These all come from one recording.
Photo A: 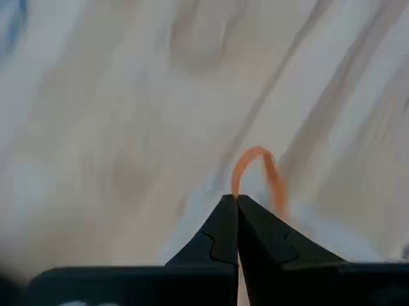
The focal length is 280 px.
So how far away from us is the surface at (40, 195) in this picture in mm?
Maybe 279 mm.

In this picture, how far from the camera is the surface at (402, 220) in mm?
Around 256 mm.

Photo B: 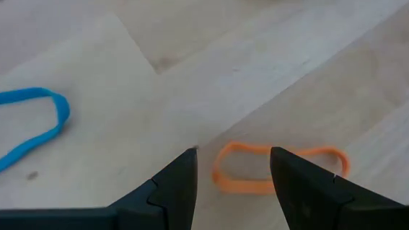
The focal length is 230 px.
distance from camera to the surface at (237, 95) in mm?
Estimated at 129 mm.

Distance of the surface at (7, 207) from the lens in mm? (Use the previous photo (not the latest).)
282 mm from the camera.

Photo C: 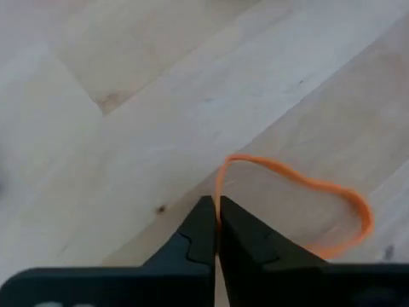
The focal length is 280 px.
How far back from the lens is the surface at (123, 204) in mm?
It's about 105 mm away.

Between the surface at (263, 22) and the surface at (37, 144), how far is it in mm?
About 107 mm.

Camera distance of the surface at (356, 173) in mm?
The camera is 114 mm from the surface at (356, 173).

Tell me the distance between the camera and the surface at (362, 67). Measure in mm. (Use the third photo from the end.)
248 mm or so.

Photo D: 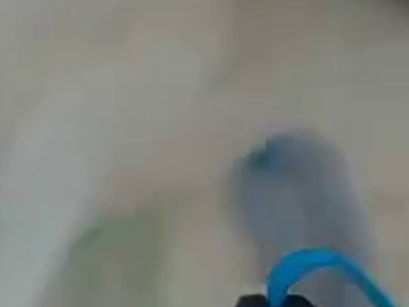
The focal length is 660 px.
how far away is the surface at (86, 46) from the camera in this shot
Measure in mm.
That's 373 mm.

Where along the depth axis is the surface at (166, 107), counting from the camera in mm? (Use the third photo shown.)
Roughly 112 mm.

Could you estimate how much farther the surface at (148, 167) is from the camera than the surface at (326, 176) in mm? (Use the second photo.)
My estimate is 49 mm.

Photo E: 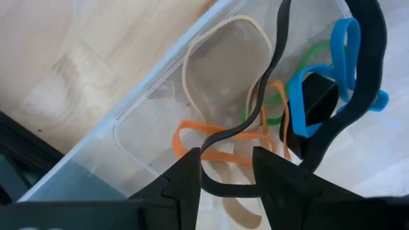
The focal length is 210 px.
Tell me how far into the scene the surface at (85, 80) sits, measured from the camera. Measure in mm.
The camera is 138 mm from the surface at (85, 80).

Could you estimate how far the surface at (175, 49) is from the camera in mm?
About 130 mm.

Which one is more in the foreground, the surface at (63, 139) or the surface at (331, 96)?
Looks like the surface at (331, 96).

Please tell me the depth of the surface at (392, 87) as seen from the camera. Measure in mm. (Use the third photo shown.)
The camera is 121 mm from the surface at (392, 87).

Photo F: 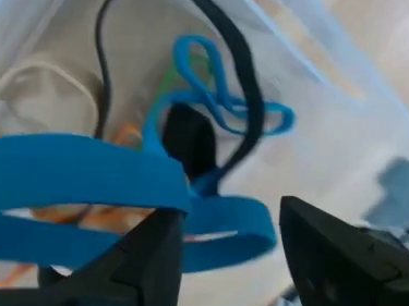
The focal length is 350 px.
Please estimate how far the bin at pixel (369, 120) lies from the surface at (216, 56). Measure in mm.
106 mm

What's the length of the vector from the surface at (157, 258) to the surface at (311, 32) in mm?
They're about 134 mm apart.

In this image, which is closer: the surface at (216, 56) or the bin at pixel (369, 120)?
The surface at (216, 56) is in front.

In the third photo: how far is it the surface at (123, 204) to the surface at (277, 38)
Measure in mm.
Somewhere around 94 mm.

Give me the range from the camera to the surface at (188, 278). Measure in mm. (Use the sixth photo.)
Depth: 221 mm.

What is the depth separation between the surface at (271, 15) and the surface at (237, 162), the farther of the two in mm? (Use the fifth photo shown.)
I'd say 26 mm.

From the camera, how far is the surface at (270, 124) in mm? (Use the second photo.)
Roughly 127 mm from the viewpoint.

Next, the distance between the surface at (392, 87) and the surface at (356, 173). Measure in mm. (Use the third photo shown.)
roughly 40 mm

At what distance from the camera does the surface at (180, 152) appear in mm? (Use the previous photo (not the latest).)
Estimated at 158 mm.

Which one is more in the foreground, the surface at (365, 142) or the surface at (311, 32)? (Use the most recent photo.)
Closer: the surface at (311, 32)

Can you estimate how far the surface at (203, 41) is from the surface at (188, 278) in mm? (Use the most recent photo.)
145 mm

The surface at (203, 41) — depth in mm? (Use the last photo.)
Close to 145 mm.

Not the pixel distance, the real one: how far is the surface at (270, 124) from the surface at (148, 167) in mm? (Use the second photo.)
Roughly 69 mm.

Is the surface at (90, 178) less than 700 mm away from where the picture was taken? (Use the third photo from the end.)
Yes

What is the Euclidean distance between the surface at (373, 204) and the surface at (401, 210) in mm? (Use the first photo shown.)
It comes to 26 mm.

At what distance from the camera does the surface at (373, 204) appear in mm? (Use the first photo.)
It's about 257 mm away.

